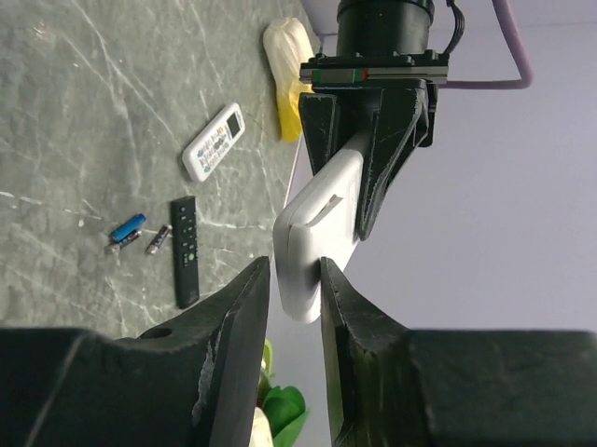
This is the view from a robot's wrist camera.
Query: If the robot's leftward approach in the camera view was meant to end in line with the remote control located at [206, 151], which error did it make, overshot or stopped short?
Result: stopped short
Query: After a horizontal flip of this frame, like a selfie preview, where would the black remote located at [183, 218] appear: right or left?
Result: right
